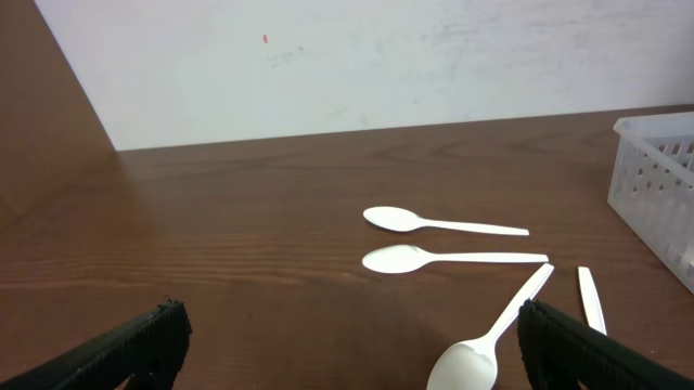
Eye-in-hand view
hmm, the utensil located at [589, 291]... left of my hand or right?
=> right
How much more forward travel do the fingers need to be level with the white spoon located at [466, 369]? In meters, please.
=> 0.093 meters along the approach axis.
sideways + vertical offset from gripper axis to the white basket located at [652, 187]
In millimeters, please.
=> The in-plane displacement from the gripper axis to the white basket located at [652, 187] amounts to 258 millimeters right and 52 millimeters down.
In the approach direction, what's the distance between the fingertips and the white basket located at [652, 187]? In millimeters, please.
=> 199 millimeters more.
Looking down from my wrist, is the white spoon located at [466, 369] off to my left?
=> no
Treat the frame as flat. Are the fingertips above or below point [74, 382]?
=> In the frame, the fingertips are above point [74, 382].
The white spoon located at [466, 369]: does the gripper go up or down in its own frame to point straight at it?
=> In the end effector's frame, the vertical direction toward the white spoon located at [466, 369] is down.
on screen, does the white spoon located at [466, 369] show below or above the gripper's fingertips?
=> The white spoon located at [466, 369] appears below the gripper's fingertips in the 2D image.
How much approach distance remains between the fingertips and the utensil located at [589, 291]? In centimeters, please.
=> The utensil located at [589, 291] is 15.0 centimeters ahead.
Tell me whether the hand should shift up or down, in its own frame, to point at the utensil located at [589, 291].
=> In gripper coordinates, the vertical direction toward the utensil located at [589, 291] is down.
